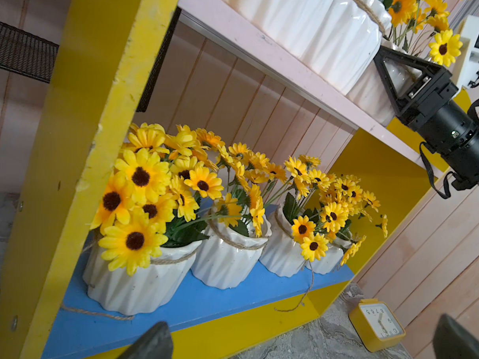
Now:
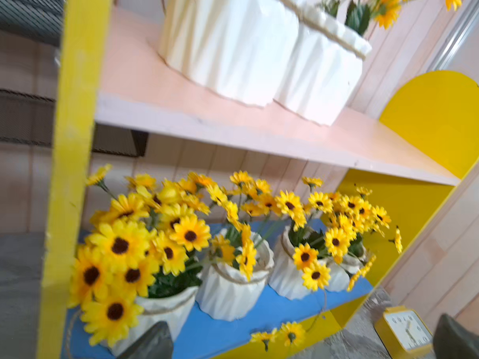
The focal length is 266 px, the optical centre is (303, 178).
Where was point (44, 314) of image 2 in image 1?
[68, 226]
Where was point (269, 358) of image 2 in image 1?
[251, 339]
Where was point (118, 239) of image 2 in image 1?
[139, 169]
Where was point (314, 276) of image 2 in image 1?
[312, 246]
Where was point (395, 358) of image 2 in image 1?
[368, 346]
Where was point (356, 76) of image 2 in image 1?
[375, 49]
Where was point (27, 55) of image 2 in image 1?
out of view
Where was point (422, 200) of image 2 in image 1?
[406, 193]
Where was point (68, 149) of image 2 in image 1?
[146, 29]
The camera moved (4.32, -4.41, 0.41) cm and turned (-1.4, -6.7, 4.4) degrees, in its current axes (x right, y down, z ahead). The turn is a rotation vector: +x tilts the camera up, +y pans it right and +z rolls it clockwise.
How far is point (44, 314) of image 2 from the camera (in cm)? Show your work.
Match in image 1: (68, 226)
Lens distortion: small, but non-square pixels can throw off triangulation
Depth: about 15.4 cm
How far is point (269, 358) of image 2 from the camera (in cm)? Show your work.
Match in image 1: (251, 339)
Lens distortion: small, but non-square pixels can throw off triangulation
Depth: about 47.0 cm
